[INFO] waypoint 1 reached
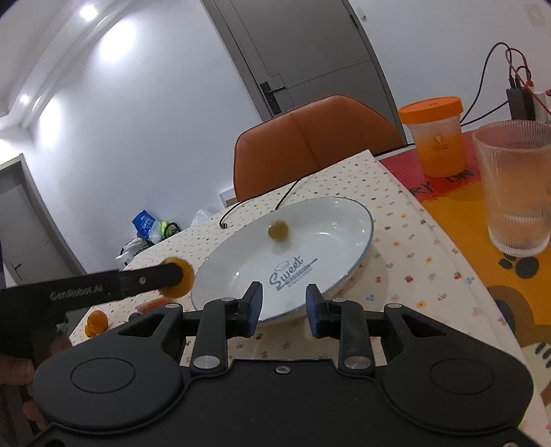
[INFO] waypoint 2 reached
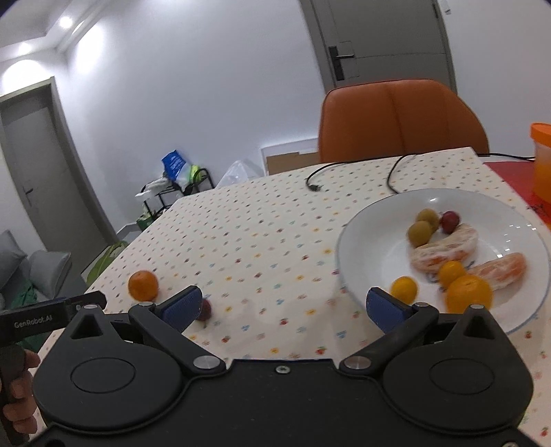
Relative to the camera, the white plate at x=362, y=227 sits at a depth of 26cm.
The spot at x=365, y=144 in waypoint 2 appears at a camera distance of 58cm.
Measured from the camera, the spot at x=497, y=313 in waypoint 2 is 14cm away.
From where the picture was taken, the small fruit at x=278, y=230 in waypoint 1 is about 34cm away.
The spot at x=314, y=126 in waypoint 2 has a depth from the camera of 161cm.
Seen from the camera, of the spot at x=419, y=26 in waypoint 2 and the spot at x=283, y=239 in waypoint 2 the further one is the spot at x=419, y=26 in waypoint 2.
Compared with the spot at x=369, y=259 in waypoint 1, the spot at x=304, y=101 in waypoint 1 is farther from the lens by 129cm.
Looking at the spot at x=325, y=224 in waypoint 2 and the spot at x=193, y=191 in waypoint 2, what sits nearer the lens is the spot at x=325, y=224 in waypoint 2.
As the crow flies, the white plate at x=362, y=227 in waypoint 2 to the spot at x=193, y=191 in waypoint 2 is 185cm.
